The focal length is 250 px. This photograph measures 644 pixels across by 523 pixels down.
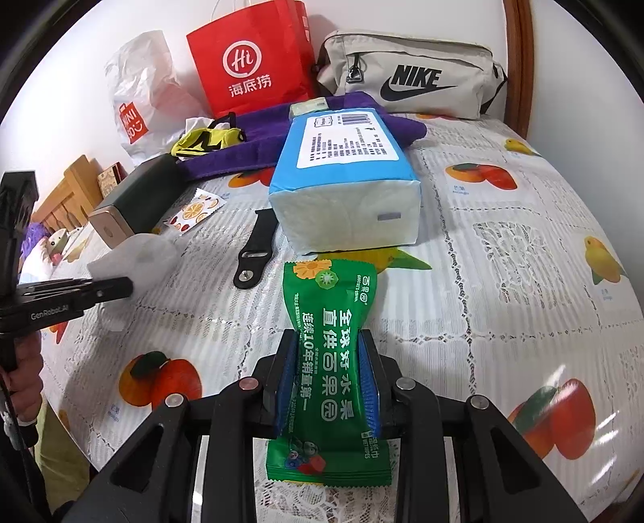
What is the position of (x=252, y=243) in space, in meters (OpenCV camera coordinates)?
(-0.060, -0.024, 0.191)

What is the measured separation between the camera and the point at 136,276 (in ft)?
0.560

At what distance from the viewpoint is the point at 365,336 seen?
0.113m

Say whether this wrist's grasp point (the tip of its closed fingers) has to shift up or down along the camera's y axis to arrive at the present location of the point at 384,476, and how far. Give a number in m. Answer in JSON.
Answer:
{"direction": "down", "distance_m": 0.049}

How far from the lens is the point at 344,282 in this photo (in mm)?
134

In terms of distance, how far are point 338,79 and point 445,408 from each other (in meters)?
0.515

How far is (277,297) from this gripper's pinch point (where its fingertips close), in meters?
0.047

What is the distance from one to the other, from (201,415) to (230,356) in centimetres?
7.0

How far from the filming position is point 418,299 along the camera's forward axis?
138 mm

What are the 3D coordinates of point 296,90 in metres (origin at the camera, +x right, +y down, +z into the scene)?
(-0.059, -0.355, 0.381)

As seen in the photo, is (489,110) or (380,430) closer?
(380,430)

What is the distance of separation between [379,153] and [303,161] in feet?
0.161

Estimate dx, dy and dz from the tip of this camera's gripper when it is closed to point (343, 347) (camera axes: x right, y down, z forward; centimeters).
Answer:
(0.6, -0.1, -1.4)

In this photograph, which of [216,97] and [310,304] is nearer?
[310,304]

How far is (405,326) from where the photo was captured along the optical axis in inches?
5.06

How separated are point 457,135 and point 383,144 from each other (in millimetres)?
244

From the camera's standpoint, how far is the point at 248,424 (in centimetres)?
6.3

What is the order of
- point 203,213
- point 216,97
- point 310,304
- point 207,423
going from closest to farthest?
point 207,423
point 310,304
point 203,213
point 216,97

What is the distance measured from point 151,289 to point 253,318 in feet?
0.379

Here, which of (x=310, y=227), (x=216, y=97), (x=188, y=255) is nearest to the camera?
(x=310, y=227)

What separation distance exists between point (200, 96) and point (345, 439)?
68.1cm

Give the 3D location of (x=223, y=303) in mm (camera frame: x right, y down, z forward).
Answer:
(-71, 20, 157)

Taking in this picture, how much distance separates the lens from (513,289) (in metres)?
0.128

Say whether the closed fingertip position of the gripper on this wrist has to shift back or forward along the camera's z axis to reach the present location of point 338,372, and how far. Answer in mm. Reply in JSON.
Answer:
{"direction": "back", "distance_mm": 20}

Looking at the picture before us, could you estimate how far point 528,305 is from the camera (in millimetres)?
119

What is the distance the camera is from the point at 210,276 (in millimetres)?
175

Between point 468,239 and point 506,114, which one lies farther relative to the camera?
point 506,114
